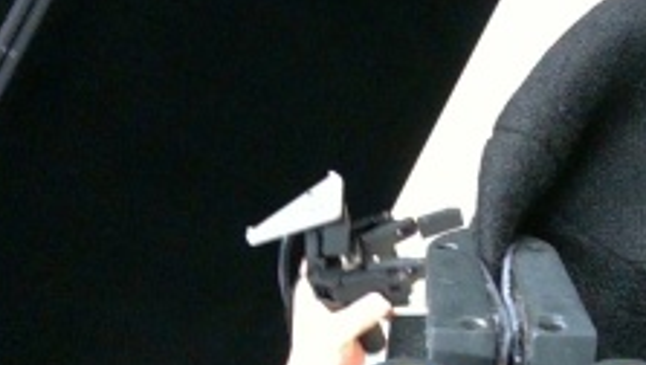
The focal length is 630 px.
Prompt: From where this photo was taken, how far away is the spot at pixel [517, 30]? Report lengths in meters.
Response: 0.664

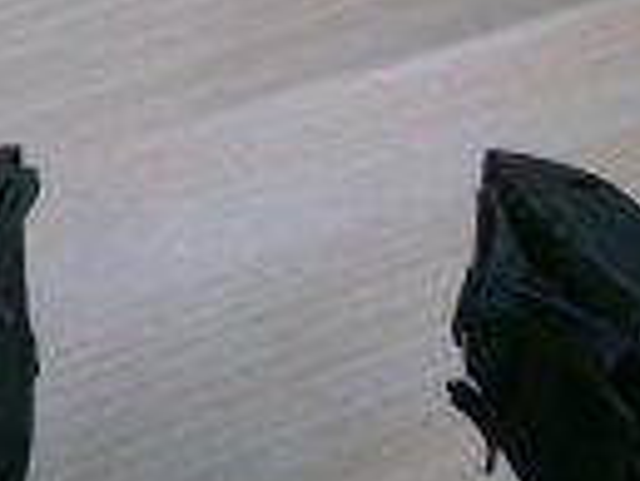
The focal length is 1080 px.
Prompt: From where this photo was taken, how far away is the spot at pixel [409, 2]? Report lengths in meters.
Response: 0.197

